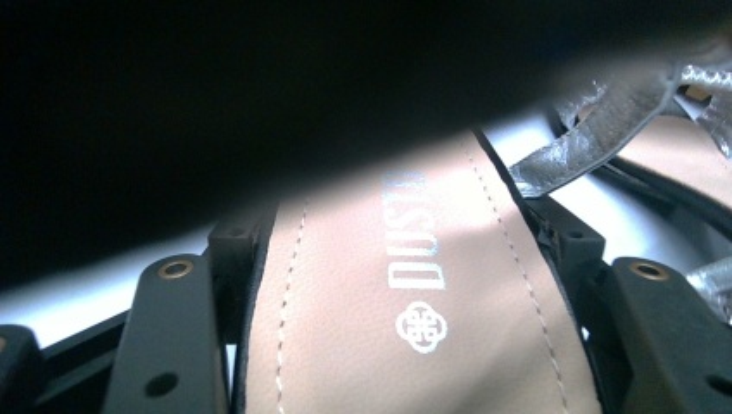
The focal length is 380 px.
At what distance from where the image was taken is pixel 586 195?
204mm

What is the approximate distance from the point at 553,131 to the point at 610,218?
0.064 meters

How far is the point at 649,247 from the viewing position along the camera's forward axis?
18.9 cm

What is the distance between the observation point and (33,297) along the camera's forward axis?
0.472ft

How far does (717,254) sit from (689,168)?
54 mm

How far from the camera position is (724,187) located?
0.676 ft

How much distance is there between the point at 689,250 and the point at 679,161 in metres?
0.060

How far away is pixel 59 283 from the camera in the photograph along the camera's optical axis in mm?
148

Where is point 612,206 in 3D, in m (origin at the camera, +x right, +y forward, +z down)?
(0.133, 0.202, -0.001)

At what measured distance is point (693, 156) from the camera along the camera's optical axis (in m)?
0.222

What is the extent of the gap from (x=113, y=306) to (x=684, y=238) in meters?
0.269

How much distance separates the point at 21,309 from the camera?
14.1 centimetres

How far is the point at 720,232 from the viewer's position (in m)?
0.196

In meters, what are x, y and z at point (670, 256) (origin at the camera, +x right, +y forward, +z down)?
(0.153, 0.187, 0.025)

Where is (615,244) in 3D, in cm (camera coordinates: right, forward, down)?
(12.6, 18.7, 1.9)

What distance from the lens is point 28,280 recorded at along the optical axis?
0.147 m
